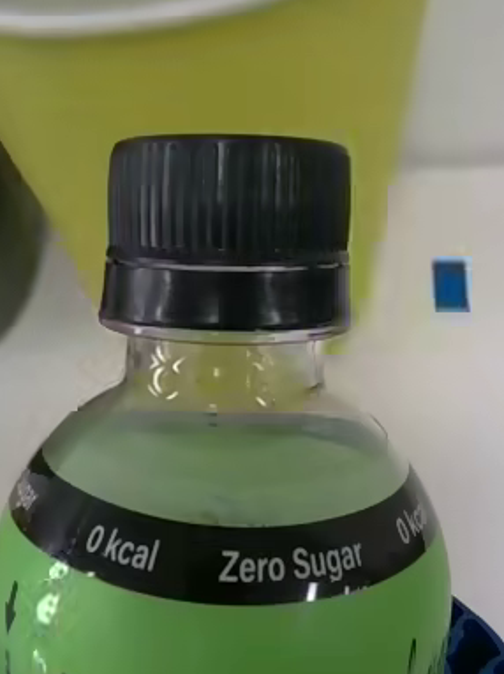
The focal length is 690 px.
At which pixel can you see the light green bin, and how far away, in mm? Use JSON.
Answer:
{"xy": [168, 55], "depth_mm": 191}

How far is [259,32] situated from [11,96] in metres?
0.082

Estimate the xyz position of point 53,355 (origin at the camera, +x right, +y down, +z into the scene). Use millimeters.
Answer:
(-115, 11, 397)

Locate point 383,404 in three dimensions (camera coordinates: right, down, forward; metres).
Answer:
(0.068, 0.035, 0.362)

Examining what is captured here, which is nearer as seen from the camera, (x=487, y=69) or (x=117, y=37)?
(x=117, y=37)

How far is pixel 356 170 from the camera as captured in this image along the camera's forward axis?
280 millimetres

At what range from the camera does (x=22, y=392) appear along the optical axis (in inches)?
15.13

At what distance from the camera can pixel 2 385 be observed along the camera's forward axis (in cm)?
38.8

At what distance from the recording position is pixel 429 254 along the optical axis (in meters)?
0.416

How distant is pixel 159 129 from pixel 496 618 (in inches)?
9.58

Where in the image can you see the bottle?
(219,637)

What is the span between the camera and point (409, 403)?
361 mm

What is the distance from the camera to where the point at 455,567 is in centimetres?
31.3

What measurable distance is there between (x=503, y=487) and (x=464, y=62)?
0.821ft

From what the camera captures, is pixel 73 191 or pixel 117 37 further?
pixel 73 191

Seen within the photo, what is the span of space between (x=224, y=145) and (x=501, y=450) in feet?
0.967

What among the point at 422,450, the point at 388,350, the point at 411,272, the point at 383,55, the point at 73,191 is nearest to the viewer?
the point at 383,55

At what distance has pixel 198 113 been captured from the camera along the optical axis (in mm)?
214

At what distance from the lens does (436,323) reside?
1.272ft
